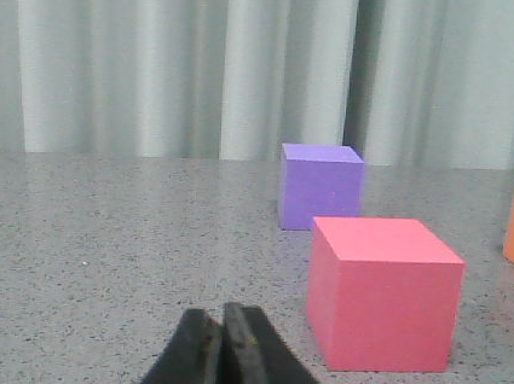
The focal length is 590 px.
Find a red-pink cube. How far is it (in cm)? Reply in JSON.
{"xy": [383, 278], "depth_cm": 28.3}
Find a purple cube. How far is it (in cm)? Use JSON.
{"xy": [322, 175], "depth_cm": 47.3}
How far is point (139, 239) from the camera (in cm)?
45.3
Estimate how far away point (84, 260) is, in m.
0.41
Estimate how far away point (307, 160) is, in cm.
47.1
